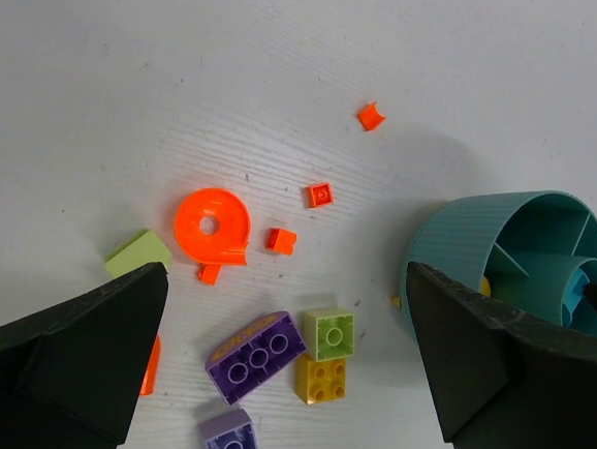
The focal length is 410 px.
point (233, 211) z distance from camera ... 26.0 cm
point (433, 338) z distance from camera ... 12.2 cm
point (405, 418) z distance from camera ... 34.3 cm
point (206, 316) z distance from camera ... 26.9 cm
